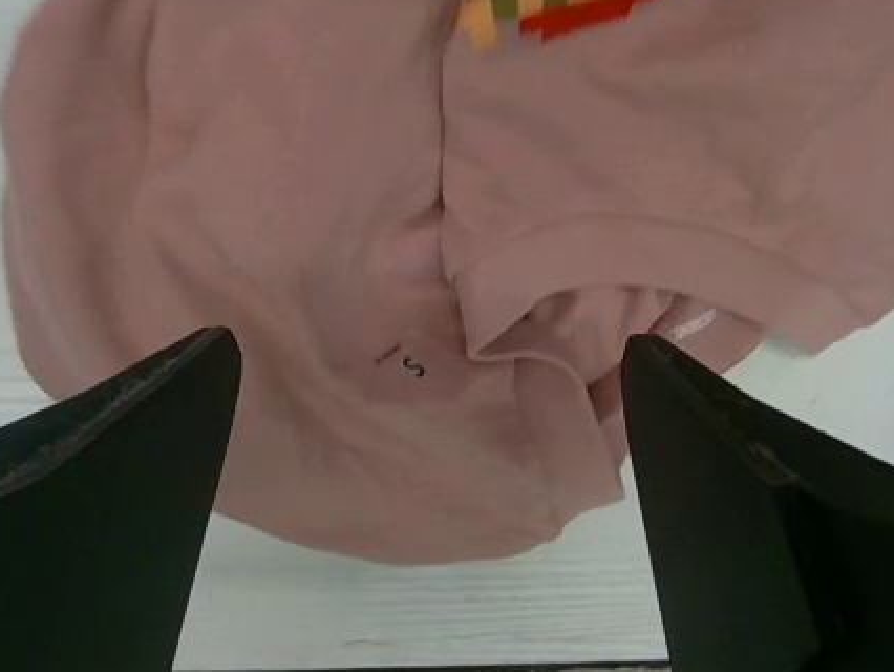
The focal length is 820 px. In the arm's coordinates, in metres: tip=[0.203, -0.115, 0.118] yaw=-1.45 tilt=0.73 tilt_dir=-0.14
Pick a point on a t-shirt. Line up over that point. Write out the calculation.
T-shirt: pixel (273, 116)
Going straight down, the gripper lands at: (370, 263)
Error right in the picture ≈ -0.024 m
Error up in the picture ≈ 0.040 m
Picture right, in the arm's axes = (cos(yaw), sin(yaw)) = (cos(-1.45), sin(-1.45)) = (0.121, -0.993)
Picture up, in the arm's axes = (-sin(yaw), cos(yaw)) = (0.993, 0.121)
Move = error right × picture right + error up × picture up = -0.024 × (0.121, -0.993) + 0.040 × (0.993, 0.121) = (0.037, 0.029) m
Target = tip + move = (0.203, -0.115) + (0.037, 0.029) = (0.240, -0.086) m
Distance to move = √(0.037² + 0.029²) = 0.047 m
Lined up before the move (within 0.02 m)? 0.047 ≥ 0.02, so no
